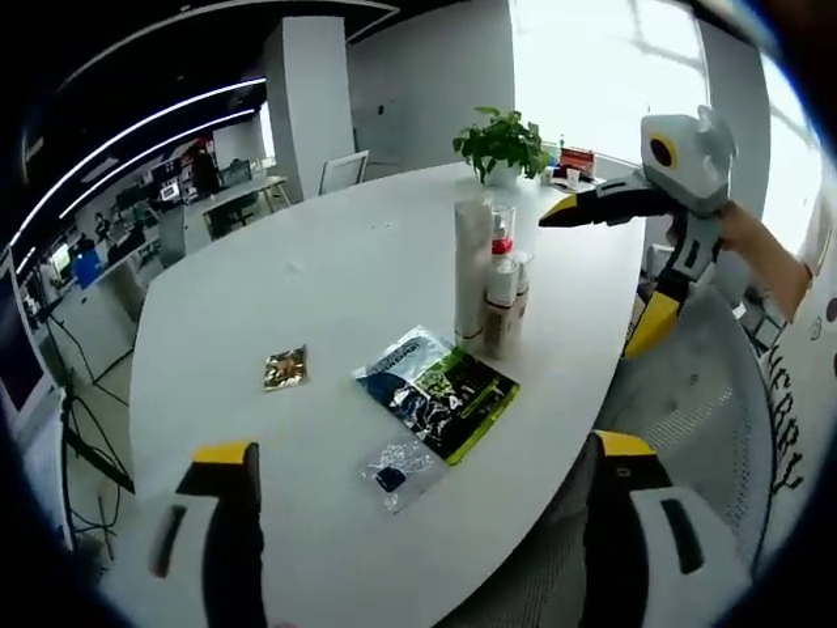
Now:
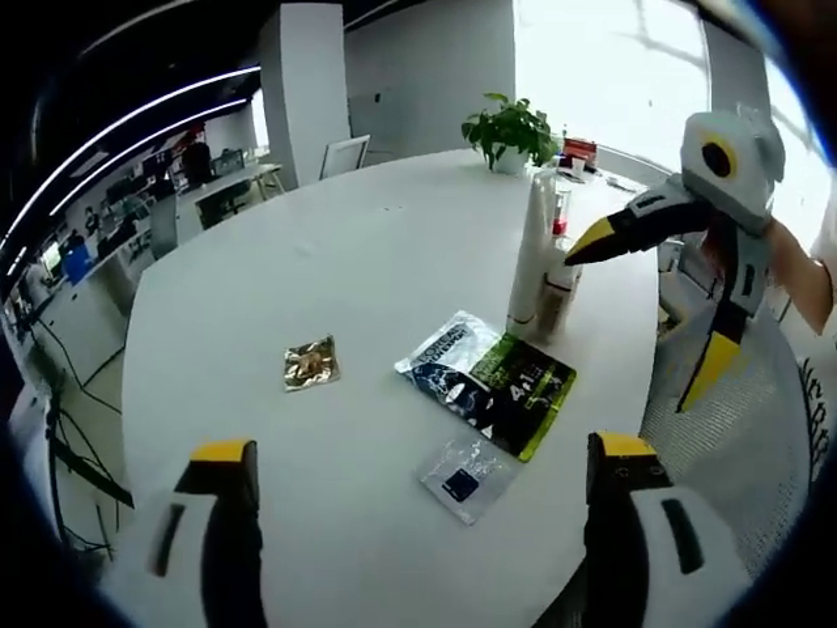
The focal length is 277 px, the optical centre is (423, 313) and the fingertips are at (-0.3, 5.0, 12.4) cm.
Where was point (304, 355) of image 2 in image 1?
[282, 361]
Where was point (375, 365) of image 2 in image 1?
[339, 371]
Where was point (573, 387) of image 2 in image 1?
[515, 400]
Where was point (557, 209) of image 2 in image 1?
[499, 230]
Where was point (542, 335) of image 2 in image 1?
[489, 350]
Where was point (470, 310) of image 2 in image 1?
[426, 325]
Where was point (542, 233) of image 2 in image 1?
[478, 254]
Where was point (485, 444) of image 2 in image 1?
[419, 445]
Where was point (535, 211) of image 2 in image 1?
[469, 233]
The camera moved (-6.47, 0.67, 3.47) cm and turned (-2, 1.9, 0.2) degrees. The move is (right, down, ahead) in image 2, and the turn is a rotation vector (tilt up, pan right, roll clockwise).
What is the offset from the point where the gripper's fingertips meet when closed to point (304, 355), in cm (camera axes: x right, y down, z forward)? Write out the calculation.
In image 1: (282, 361)
Lens distortion: too large to triangulate
Depth ≈ 29.6 cm
Right of the camera ≈ -13.8 cm
Down from the camera ≈ 4.9 cm
Offset = (right, down, depth) - fingertips = (-13.8, 4.9, 29.6) - (-0.3, 5.0, 12.4) = (-13.5, -0.1, 17.2) cm
Between the fingers? no
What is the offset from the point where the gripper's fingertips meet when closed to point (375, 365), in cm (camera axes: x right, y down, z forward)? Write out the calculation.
In image 1: (339, 371)
Lens distortion: too large to triangulate
Depth ≈ 28.5 cm
Right of the camera ≈ -5.0 cm
Down from the camera ≈ 5.5 cm
Offset = (right, down, depth) - fingertips = (-5.0, 5.5, 28.5) - (-0.3, 5.0, 12.4) = (-4.7, 0.5, 16.1) cm
Between the fingers? no
